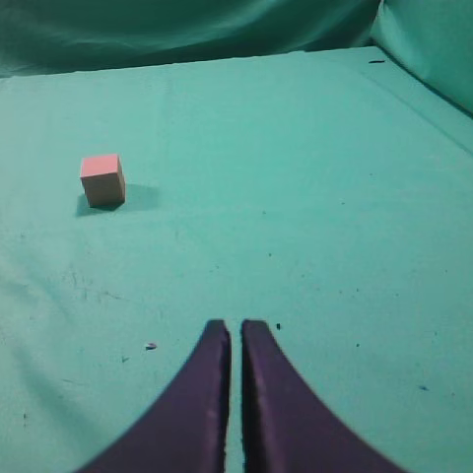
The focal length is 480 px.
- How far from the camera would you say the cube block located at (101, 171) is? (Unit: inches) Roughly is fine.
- It's 16 inches away.
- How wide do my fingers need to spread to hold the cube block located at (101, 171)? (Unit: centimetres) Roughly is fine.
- I'd estimate 3 centimetres.
